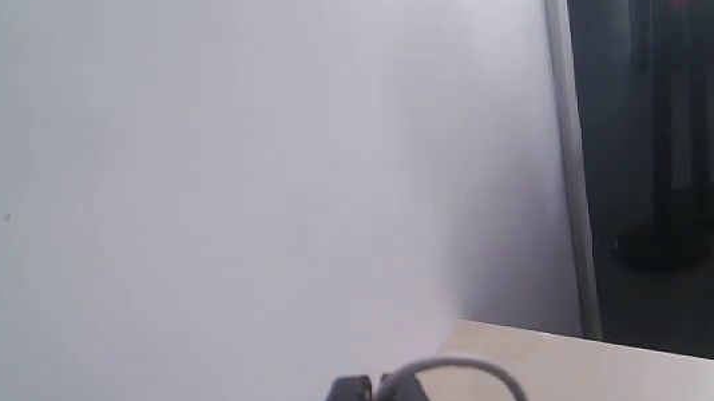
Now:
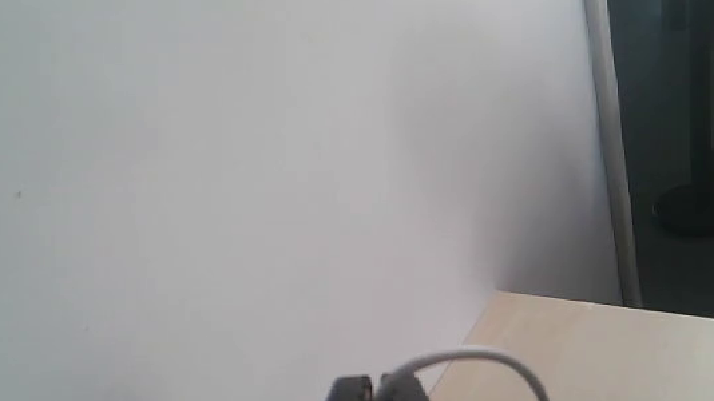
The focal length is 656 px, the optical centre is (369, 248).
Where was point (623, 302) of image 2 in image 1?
[583, 335]
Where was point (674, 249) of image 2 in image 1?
[635, 283]
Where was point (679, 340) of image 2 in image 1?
[629, 371]
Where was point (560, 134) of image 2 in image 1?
[526, 171]
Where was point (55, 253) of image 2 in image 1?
[40, 272]
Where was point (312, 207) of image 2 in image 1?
[285, 235]
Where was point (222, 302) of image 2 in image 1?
[196, 323]
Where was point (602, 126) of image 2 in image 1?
[566, 164]
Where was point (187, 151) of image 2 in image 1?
[170, 180]
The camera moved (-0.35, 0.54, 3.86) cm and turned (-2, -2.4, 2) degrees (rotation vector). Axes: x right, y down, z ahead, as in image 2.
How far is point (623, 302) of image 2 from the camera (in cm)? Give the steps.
In image 1: (583, 335)
Lens distortion: small
Corrected for the turn = (583, 335) rotated by (2, 2.4, -2) degrees = (616, 305)
Disparity in x = 616 - 623 = -7 px, too small to triangulate
Depth ~ 171.7 cm
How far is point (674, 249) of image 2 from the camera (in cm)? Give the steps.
In image 1: (635, 283)
Lens distortion: small
Corrected for the turn = (635, 283) rotated by (2, 2.4, -2) degrees = (668, 251)
Disparity in x = 668 - 674 = -6 px, too small to triangulate
Depth ~ 236.9 cm
